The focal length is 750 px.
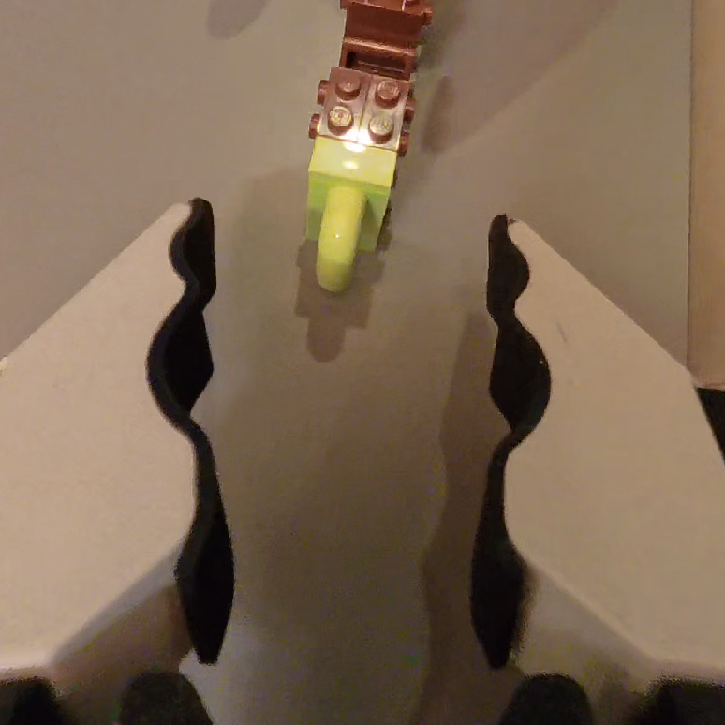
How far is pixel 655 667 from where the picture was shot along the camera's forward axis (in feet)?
0.214

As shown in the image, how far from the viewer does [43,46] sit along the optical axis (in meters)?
0.175

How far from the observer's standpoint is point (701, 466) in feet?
0.270

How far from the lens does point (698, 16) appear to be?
0.208 meters
